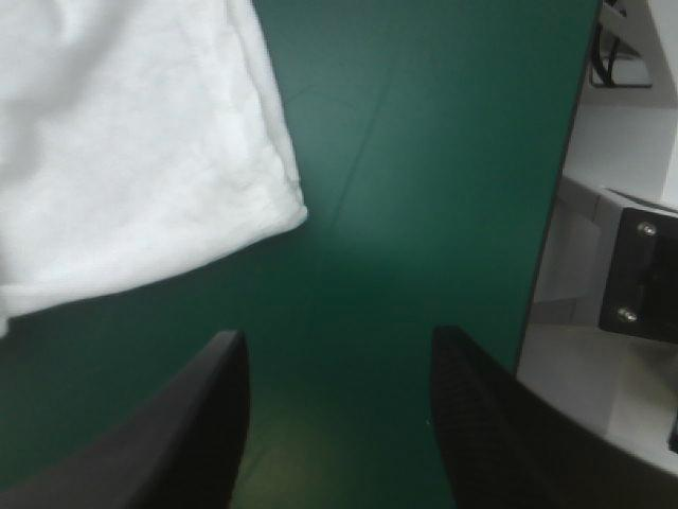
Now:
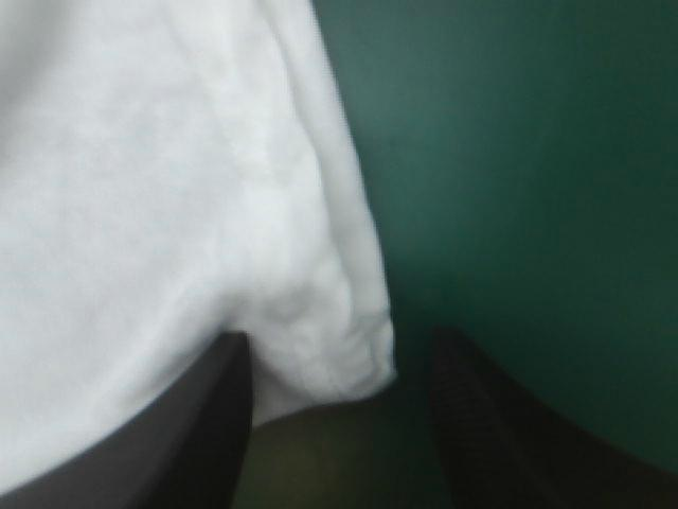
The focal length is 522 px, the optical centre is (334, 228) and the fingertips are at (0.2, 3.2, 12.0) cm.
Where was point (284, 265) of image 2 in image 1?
[243, 148]
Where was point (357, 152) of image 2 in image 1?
[280, 95]
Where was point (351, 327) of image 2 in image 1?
[283, 180]
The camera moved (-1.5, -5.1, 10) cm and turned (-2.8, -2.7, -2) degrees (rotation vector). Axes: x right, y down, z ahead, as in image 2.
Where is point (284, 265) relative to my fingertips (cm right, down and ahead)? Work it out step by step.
Match in image 1: (243, 148)
Lens distortion: small
Without the rotation = (243, 148) rotated by (2.8, 2.7, 2) degrees = (271, 120)
Shift in y = 120 − 265 = -145 px
Pixels from centre = 120 − 228 = -108 px
Depth = (focal length × move down − pixels from centre × move ahead) ÷ shift = (522 × (-5.1) − (-108) × 10) ÷ (-145) = (-2662.2 − (-1080)) ÷ (-145) = -1582.2 ÷ (-145) = 10.9 cm
Right of the camera = (x − centre x) × depth ÷ focal length = (284 − 334) × 10.9 ÷ 522 = -1.0 cm
Down from the camera = (y − centre y) × depth ÷ focal length = (265 − 228) × 10.9 ÷ 522 = 0.8 cm
From the fingertips = (right, down, depth) − fingertips = (-1.0, 0.8, 10.9) − (0.2, 3.2, 12.0) = (-1.2, -2.4, -1.1) cm
Between the fingers? no
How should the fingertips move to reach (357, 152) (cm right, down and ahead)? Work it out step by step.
Match in image 1: (280, 95)
Lens distortion: small
Without the rotation = (280, 95) rotated by (2.8, 2.7, 2) degrees = (309, 67)
Shift in y = 67 − 152 = -85 px
Pixels from centre = 67 − 228 = -161 px
Depth = (focal length × move down − pixels from centre × move ahead) ÷ shift = (522 × (-5.1) − (-161) × 10) ÷ (-85) = (-2662.2 − (-1610)) ÷ (-85) = -1052.2 ÷ (-85) = 12.4 cm
Right of the camera = (x − centre x) × depth ÷ focal length = (357 − 334) × 12.4 ÷ 522 = 0.5 cm
Down from the camera = (y − centre y) × depth ÷ focal length = (152 − 228) × 12.4 ÷ 522 = -1.8 cm
From the fingertips = (right, down, depth) − fingertips = (0.5, -1.8, 12.4) − (0.2, 3.2, 12.0) = (0.3, -5.0, 0.4) cm
Between the fingers? no
